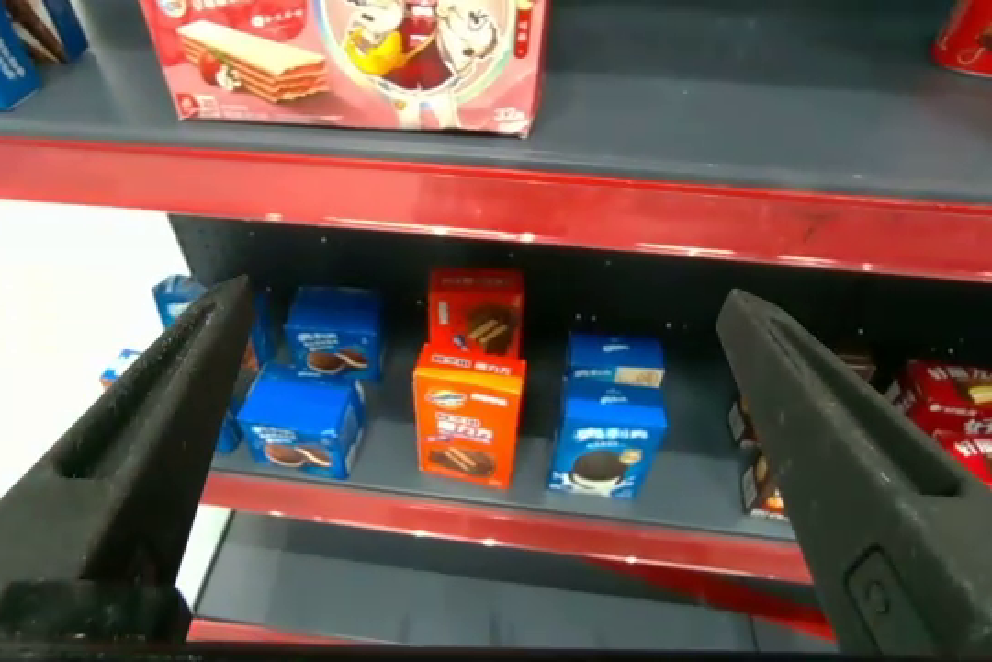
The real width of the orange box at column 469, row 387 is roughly 10.2 centimetres.
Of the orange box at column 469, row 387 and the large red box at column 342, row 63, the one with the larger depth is the orange box.
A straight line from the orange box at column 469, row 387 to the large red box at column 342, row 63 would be 31.2 centimetres long.
